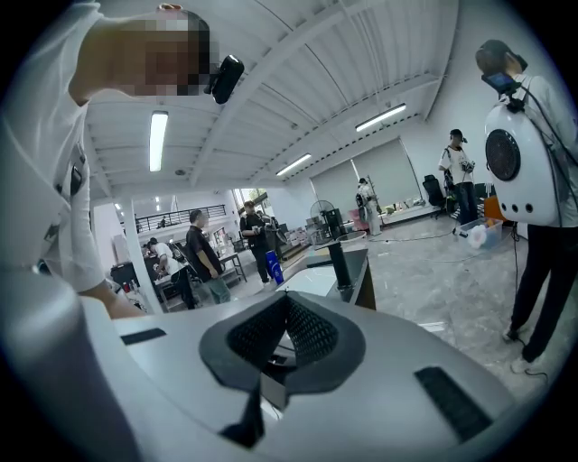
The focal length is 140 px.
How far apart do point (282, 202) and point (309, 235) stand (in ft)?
6.570

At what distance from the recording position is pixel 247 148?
267.5 centimetres

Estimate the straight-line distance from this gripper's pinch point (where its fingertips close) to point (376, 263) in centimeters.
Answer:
248.4

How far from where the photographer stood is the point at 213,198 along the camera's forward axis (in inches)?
237.74

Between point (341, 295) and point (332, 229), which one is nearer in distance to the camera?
point (341, 295)

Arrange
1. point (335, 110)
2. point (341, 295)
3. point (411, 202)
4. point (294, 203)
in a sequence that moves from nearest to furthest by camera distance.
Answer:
1. point (341, 295)
2. point (335, 110)
3. point (411, 202)
4. point (294, 203)

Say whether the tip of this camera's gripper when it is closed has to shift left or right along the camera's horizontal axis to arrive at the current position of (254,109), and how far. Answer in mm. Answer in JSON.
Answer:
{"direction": "left", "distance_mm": 528}

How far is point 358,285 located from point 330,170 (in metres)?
4.954

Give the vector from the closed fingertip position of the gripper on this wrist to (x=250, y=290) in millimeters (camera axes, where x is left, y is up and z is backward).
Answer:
(806, -1312, -2585)

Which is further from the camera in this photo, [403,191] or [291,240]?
[291,240]

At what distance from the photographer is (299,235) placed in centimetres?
521.8

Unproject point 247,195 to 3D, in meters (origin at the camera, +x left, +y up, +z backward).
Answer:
(1.854, 1.406, -5.962)

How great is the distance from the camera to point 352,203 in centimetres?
453.6

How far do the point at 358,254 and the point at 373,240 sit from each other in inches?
111.44

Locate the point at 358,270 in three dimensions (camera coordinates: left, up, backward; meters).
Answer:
(-0.316, -0.201, -0.567)

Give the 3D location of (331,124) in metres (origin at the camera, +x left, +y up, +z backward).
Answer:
(-0.914, 2.150, -2.425)

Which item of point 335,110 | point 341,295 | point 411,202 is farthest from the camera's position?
point 411,202

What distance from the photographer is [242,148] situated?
261.6 centimetres

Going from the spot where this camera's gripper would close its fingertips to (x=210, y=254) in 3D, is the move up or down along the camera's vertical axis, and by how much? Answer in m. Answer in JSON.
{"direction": "down", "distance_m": 0.293}

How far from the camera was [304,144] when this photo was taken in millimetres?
2939

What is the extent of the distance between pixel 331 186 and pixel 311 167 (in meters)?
1.063

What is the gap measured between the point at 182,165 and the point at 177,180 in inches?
27.75

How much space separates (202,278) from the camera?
1433 millimetres

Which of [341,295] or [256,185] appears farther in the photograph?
[256,185]

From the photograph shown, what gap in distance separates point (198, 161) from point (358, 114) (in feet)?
10.960

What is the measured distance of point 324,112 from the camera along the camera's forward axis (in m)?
2.153

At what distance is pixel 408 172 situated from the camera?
10.567ft
